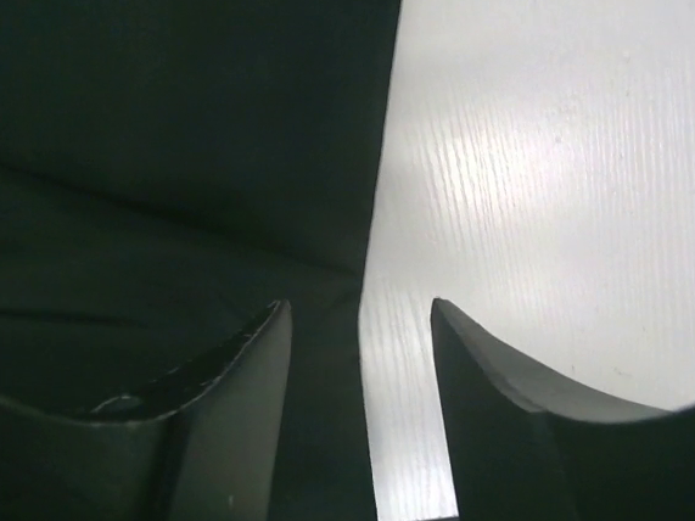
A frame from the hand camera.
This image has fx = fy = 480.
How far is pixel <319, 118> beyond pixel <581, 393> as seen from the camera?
Approximately 18.3 cm
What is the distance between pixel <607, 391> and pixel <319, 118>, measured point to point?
Approximately 23.1 cm
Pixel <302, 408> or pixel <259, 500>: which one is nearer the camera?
Pixel <259, 500>
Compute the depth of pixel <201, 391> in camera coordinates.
Approximately 8.1 cm
